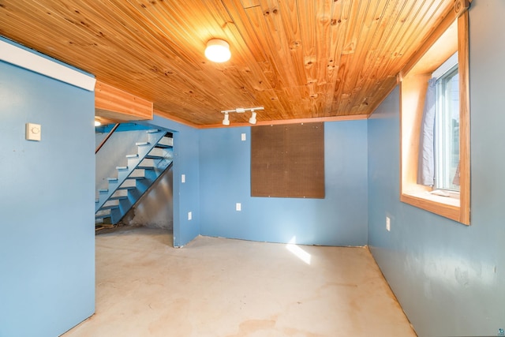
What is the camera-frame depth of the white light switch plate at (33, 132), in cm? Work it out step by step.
Opposite edges: (33, 123), (33, 141)
True size parallel to the image plane ~ 12.1 cm
Size in the image = 141 - 123 = 18 px
Focal length ~ 210 px
Distance from the camera = focal length * true size / size in the image = 210 * 12.1 / 18 = 141.2 cm
